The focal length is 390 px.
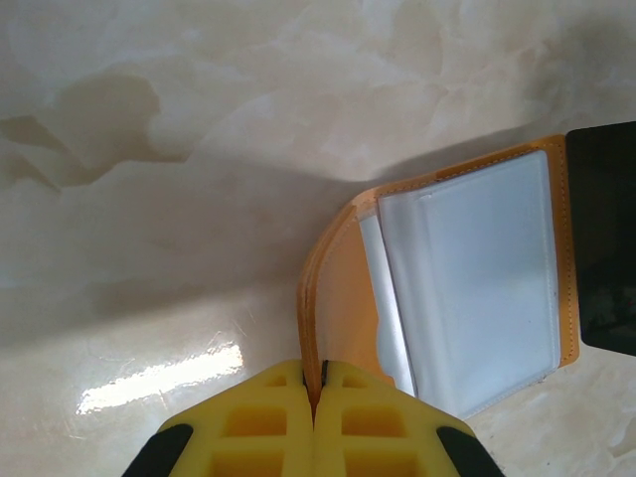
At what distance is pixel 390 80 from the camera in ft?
0.434

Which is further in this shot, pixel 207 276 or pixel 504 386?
pixel 504 386

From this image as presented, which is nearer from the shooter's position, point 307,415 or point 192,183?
point 307,415

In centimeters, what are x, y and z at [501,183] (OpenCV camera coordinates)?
(6.9, -2.1, 14.1)

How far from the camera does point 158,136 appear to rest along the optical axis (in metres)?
0.112

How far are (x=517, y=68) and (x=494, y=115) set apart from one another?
0.020 meters

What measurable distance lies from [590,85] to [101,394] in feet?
0.717

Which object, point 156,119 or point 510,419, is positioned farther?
point 510,419

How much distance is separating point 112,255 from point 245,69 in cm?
6.8

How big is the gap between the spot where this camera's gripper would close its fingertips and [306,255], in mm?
50

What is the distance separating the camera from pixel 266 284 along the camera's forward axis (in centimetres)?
13.2

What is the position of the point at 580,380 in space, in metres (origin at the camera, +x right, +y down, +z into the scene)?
(0.137, 0.071, 0.197)

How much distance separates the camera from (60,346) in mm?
114

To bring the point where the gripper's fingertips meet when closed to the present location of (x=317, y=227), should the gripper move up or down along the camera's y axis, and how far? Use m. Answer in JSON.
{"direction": "up", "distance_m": 0.039}

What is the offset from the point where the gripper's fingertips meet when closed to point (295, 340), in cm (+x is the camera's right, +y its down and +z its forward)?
(-0.6, 0.1, 4.6)

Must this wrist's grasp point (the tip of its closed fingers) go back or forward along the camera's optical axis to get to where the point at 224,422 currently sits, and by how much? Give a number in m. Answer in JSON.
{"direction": "back", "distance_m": 0.029}

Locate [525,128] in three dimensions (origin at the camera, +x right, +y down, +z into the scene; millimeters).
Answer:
(85, -45, 155)

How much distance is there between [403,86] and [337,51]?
0.088ft

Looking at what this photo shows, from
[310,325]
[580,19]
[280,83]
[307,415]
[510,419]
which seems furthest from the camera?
[510,419]

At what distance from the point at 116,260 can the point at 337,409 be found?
0.081m

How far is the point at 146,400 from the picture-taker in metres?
0.126

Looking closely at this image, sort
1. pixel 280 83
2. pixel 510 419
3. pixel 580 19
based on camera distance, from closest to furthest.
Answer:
pixel 280 83
pixel 580 19
pixel 510 419

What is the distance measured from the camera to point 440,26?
134mm

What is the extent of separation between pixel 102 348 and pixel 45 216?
42 mm

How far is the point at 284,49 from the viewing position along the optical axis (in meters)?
0.119

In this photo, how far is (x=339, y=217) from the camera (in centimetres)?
13.4

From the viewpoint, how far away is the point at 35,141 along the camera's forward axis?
103 millimetres
